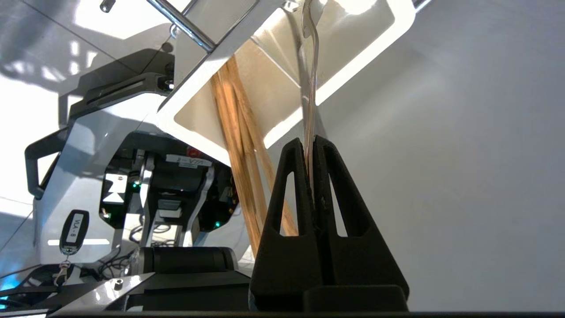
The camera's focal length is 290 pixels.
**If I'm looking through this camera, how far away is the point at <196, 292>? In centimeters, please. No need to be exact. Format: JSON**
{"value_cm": 42}

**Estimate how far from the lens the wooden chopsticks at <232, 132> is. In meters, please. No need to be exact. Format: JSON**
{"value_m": 0.21}

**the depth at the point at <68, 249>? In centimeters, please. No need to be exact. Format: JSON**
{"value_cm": 39}

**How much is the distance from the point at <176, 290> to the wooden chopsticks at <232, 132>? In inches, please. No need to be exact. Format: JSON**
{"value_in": 12}

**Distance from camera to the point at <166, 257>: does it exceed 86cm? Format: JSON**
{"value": false}

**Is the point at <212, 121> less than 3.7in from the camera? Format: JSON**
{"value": false}

